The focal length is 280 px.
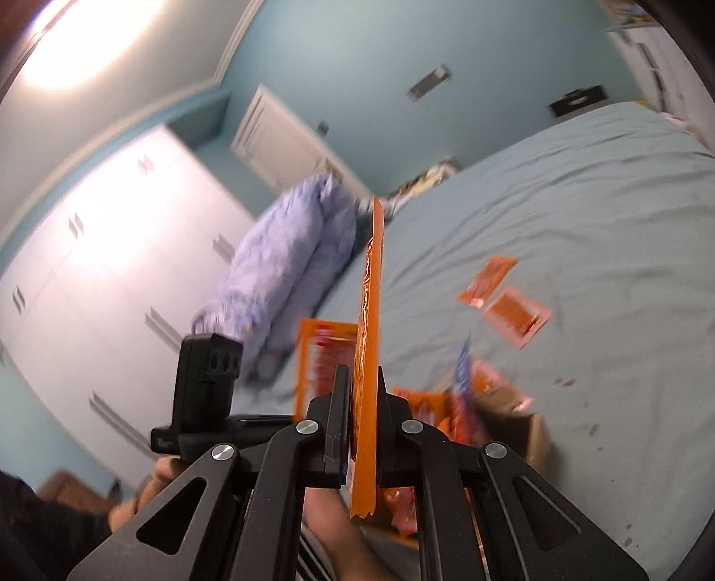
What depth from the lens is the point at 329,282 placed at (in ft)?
3.45

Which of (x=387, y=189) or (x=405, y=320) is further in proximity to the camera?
(x=387, y=189)

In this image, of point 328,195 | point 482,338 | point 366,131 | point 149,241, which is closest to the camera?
point 482,338

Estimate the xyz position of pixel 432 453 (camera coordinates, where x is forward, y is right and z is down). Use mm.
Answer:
(65, 20, 42)

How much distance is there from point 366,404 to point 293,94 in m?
2.77

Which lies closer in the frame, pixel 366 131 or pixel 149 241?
pixel 149 241

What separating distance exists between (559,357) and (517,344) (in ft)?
0.20

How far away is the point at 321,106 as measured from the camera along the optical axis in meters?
2.02

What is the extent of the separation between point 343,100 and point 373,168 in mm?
663

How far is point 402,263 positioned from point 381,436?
0.68 m

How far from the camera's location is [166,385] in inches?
54.34

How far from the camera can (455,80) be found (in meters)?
1.35

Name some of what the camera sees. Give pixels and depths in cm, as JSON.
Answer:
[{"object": "pale purple duvet", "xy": [291, 250], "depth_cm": 95.4}]

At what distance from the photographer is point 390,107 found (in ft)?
5.75

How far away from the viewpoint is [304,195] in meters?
1.01

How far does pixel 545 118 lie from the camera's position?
1.20 m

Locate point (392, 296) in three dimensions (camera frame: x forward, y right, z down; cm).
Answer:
(62.5, 8.1, -0.1)

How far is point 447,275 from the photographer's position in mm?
525
